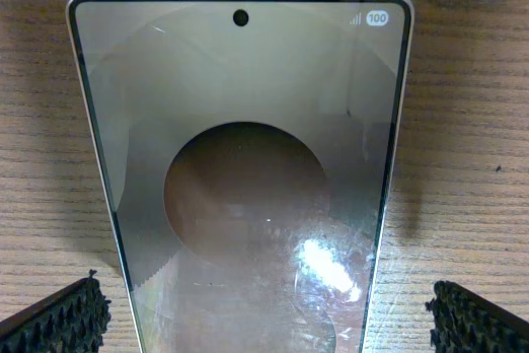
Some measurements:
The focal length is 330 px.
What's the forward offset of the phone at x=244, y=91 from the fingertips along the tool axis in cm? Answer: 1.3 cm
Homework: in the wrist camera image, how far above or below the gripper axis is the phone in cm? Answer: 5.7 cm up
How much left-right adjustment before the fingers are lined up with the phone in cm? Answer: 0.7 cm left
